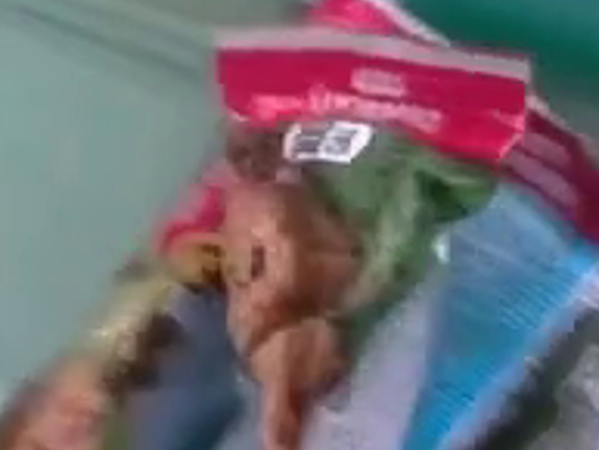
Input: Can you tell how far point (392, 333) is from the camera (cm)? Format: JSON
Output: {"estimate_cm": 14.0}
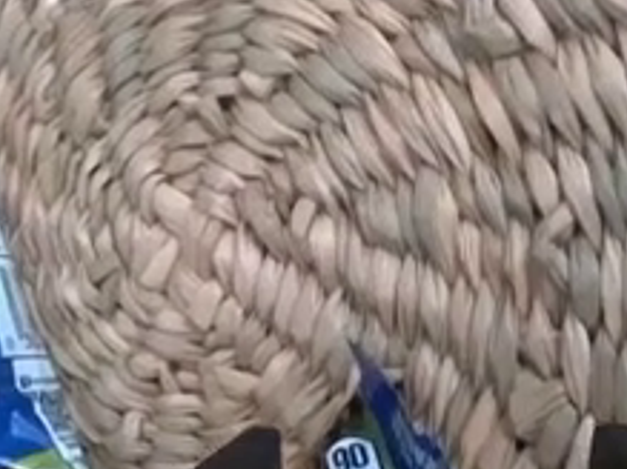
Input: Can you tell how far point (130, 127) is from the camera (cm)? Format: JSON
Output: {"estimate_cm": 16.6}
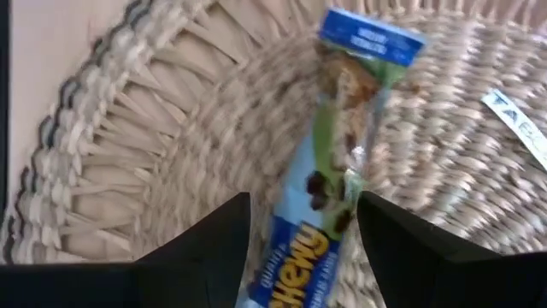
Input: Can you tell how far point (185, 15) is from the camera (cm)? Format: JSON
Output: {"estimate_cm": 14.0}
